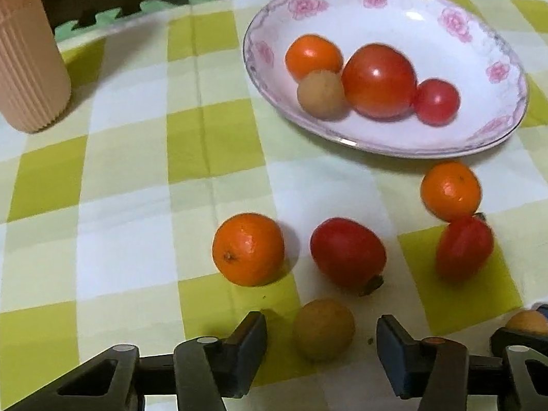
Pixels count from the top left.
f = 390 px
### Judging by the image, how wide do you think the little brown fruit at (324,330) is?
27 millimetres

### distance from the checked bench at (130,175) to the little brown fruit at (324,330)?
141 millimetres

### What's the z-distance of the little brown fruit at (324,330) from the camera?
154 millimetres

